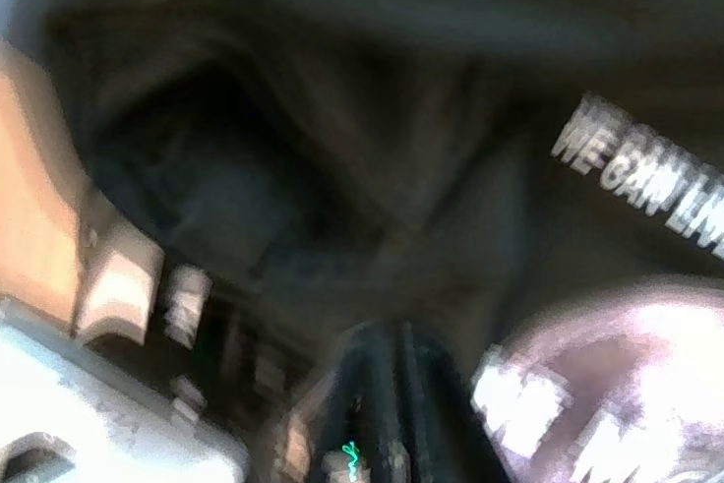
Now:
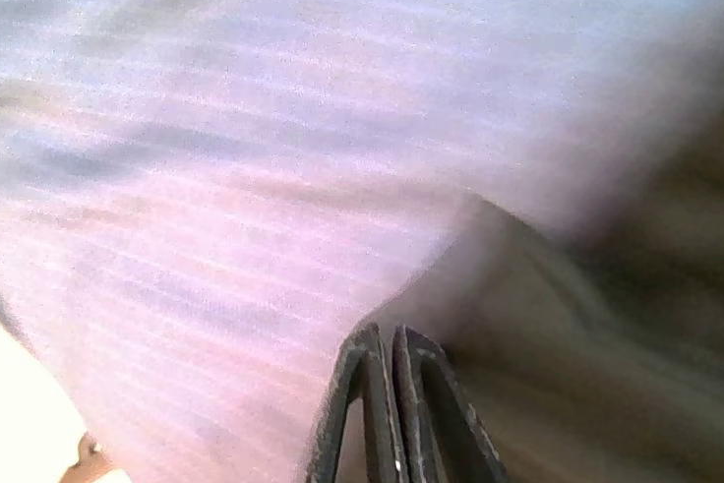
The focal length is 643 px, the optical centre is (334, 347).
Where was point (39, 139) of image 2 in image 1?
out of view
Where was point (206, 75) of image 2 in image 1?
out of view
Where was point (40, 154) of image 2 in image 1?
out of view
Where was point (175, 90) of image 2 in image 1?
out of view
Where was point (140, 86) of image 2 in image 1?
out of view
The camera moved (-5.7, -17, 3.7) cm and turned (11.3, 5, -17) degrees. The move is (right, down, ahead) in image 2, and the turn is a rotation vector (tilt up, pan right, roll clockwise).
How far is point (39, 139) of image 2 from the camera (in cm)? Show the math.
Same point in image 1: out of view, so can't triangulate
Depth by eye ≈ 19.6 cm
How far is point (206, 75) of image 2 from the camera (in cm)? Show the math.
Same point in image 1: out of view, so can't triangulate
Depth by eye ≈ 16.0 cm
